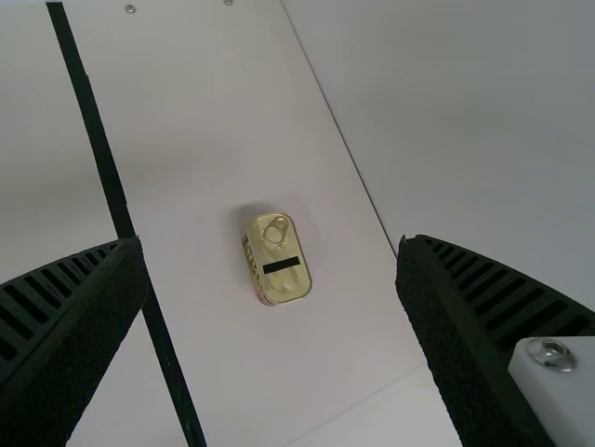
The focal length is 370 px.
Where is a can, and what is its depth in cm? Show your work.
Position in the image: (282, 279)
Opposite edges: (263, 215), (288, 302)
Size in pixels = sqrt((288 - 263)^2 + (302 - 215)^2) = 91 px
Actual size: about 10.0 cm
Distance from the camera = focal length * actual size / size in pixels = 370 * 10.0 / 91 = 40.7 cm
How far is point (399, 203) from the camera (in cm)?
47.0
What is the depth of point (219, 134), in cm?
47.9
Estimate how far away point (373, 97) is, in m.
0.456
